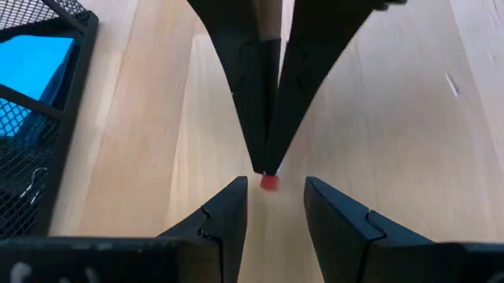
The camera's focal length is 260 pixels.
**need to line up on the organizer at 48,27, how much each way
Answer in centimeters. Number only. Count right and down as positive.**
[-15, -7]

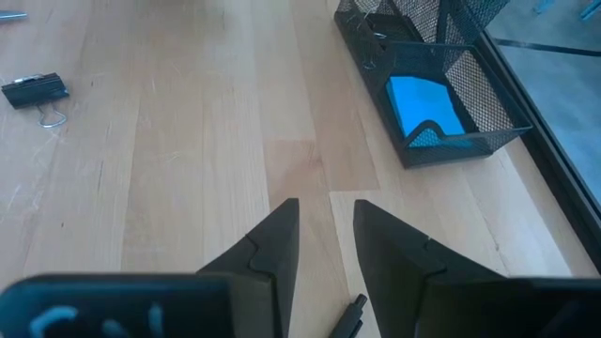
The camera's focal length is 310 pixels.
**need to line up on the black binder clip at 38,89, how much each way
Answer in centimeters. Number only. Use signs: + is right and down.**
[-19, -3]

